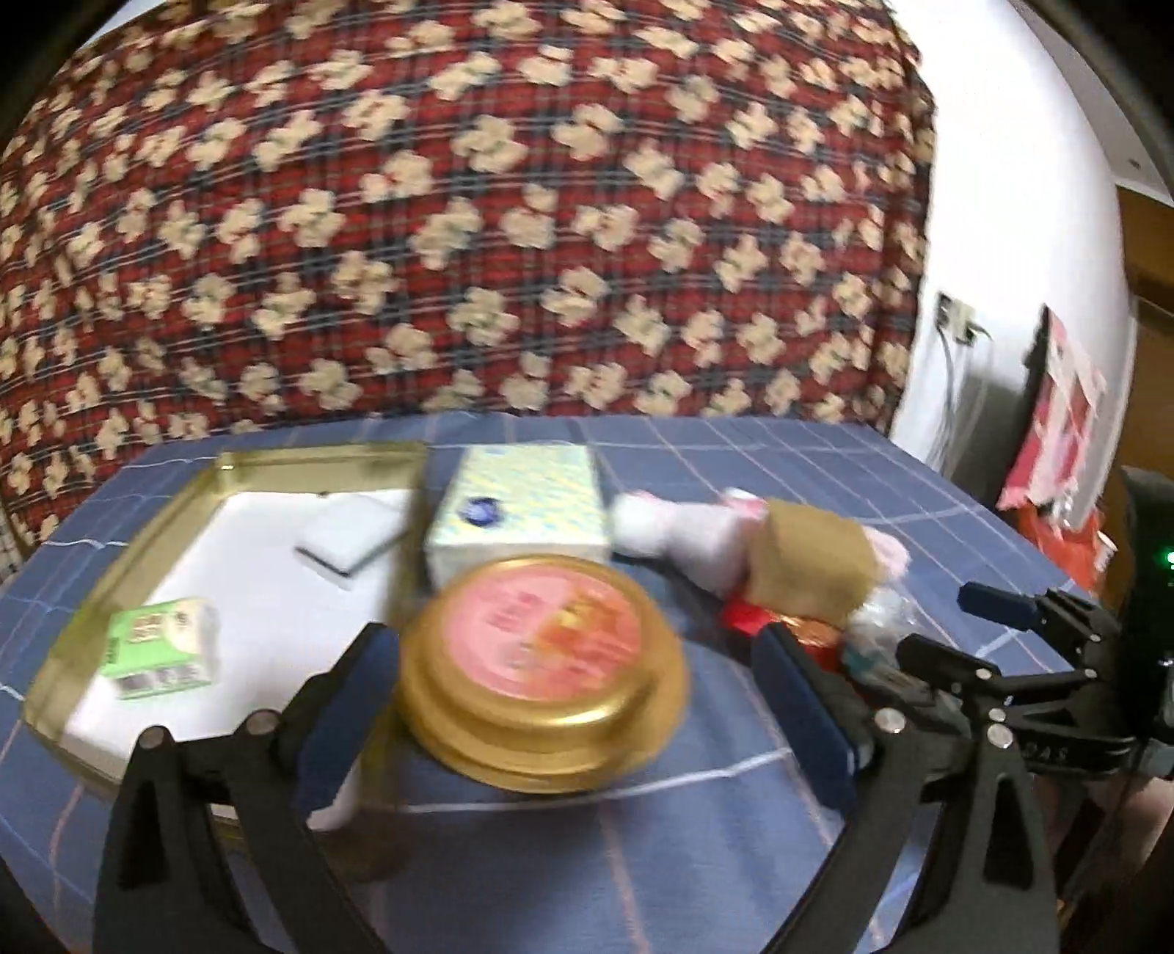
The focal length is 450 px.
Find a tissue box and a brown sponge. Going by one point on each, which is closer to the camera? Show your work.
Tissue box: pixel (515, 498), depth ≈ 25.2 cm
Brown sponge: pixel (813, 561), depth ≈ 19.1 cm
Compare the depths: 19.1 < 25.2
Closer: brown sponge
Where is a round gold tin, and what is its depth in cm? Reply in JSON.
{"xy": [544, 674], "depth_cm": 14.8}
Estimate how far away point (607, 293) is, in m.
0.494
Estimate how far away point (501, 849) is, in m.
0.128
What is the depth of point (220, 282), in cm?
34.9
